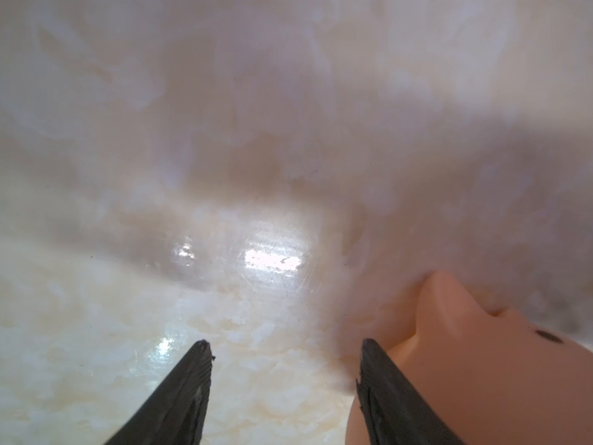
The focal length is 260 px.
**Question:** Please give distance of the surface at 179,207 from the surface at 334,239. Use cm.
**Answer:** 6.1 cm.

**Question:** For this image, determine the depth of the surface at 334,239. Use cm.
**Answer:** 10.7 cm.

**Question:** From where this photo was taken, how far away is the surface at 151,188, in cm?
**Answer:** 8.4 cm.

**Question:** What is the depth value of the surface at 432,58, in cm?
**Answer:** 8.2 cm.

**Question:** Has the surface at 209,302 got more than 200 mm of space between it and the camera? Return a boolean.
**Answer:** False

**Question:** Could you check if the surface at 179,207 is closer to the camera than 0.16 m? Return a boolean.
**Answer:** True

